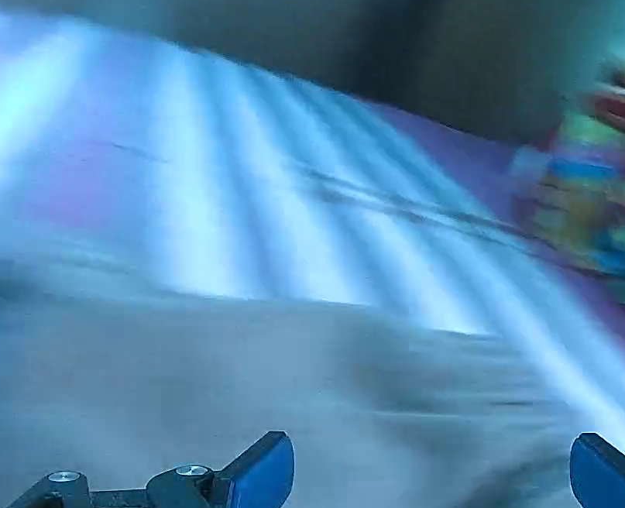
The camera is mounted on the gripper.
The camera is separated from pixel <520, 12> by 1.96m.
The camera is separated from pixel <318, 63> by 1.96m.
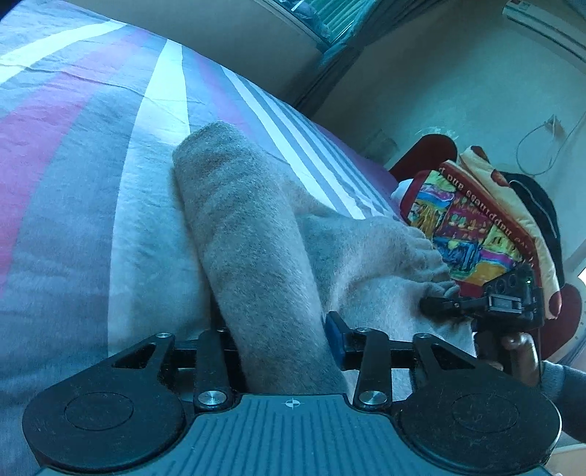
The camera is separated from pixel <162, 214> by 0.15m.
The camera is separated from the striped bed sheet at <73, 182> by 0.11m.
